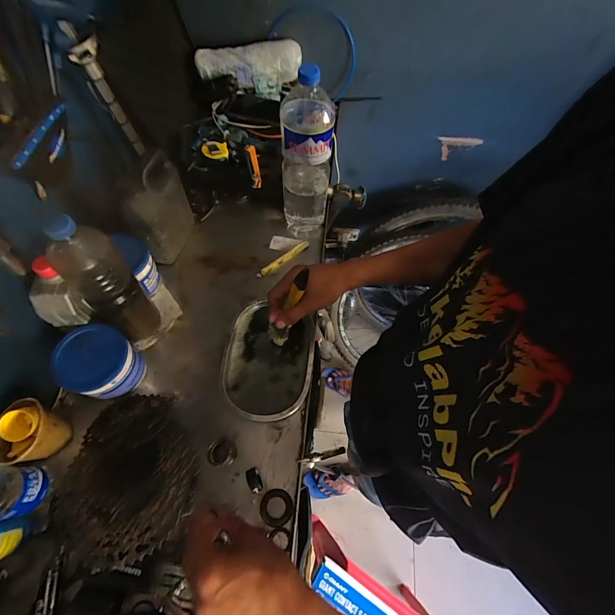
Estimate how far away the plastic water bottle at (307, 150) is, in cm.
59.1
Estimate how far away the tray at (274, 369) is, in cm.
56.8
